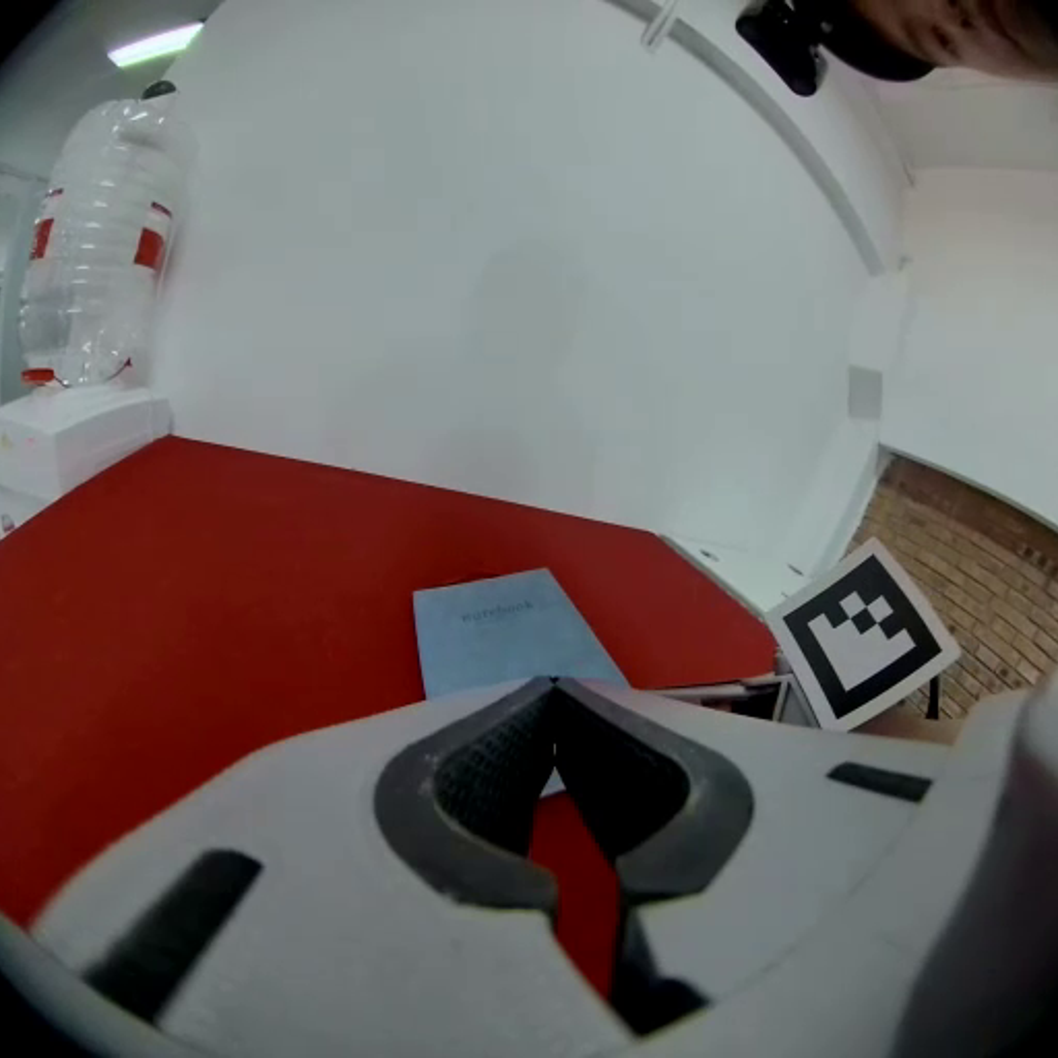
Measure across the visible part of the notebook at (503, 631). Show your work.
Real span ≈ 15.7 cm
Endpoints: (417, 637), (588, 627)
Apparent span = √((588 − 417)² + (637 − 627)²) = 171 px
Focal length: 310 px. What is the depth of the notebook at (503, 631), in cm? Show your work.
Distance from the camera = focal length × real span ÷ apparent span = 310 × 15.7 ÷ 171 = 28.5 cm
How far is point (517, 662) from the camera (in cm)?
24.4
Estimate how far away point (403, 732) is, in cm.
6.7
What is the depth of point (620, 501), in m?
0.785
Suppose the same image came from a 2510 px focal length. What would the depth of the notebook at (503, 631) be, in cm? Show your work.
Distance from the camera = focal length × real span ÷ apparent span = 2510 × 15.7 ÷ 171 = 230.5 cm
